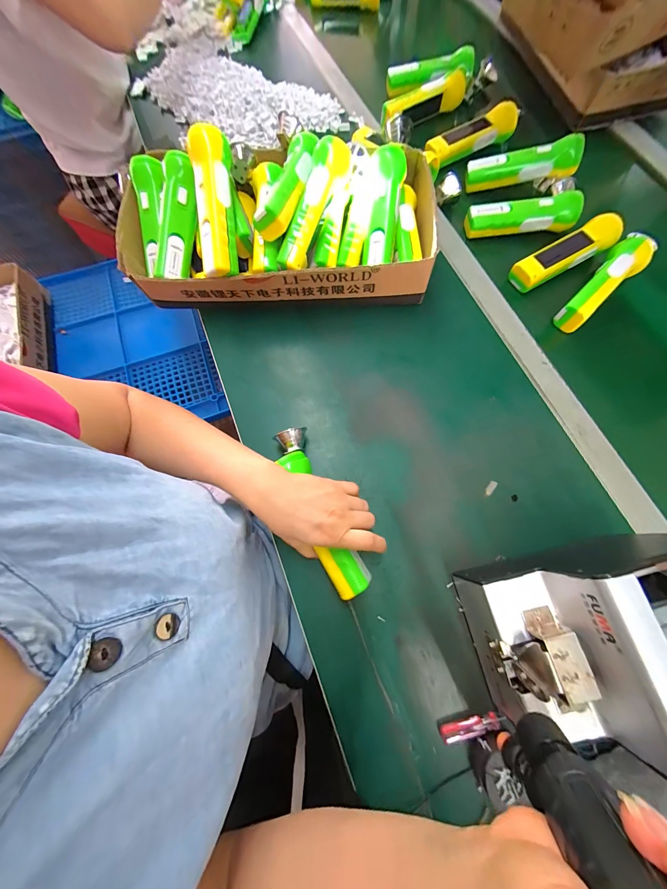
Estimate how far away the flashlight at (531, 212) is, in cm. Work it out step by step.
Edge pixels: (463, 227), (583, 209)
True size ≈ 19.5 cm
Apparent size = √((583 - 463)² + (227 - 209)²) = 121 px
Focal length ≈ 300 px
Depth = focal length × true size / apparent size = 300 × 19.5 / 121 = 48.3 cm
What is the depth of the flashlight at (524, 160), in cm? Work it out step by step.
Edge pixels: (464, 182), (584, 150)
True size ≈ 20.8 cm
Apparent size = √((584 - 464)² + (182 - 150)²) = 124 px
Depth = focal length × true size / apparent size = 300 × 20.8 / 124 = 50.3 cm
